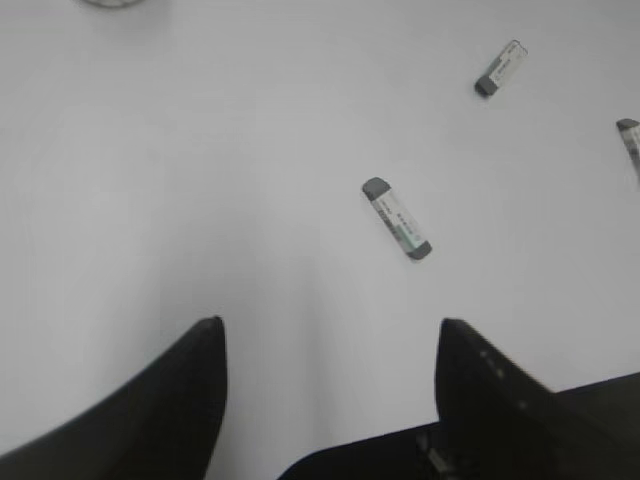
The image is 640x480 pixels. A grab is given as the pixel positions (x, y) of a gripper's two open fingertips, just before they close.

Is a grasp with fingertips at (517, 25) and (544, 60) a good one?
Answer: No

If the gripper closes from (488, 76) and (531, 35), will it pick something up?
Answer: No

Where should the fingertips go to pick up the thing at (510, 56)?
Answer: [[481, 52], [514, 86]]

